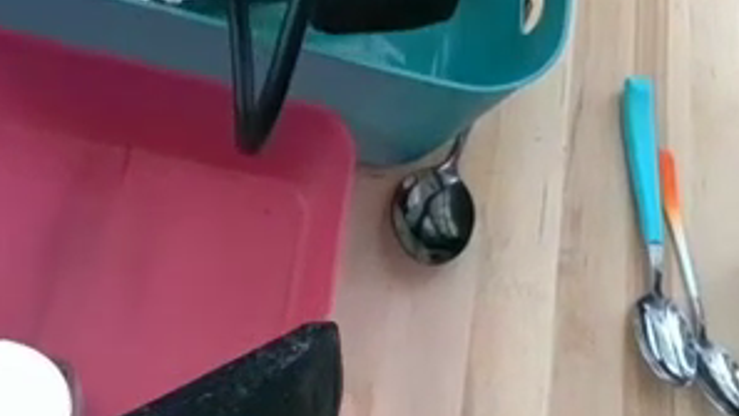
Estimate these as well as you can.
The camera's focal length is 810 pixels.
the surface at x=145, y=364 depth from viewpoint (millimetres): 372
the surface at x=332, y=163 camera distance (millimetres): 379
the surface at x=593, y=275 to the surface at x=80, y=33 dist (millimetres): 274
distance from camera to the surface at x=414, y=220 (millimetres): 399
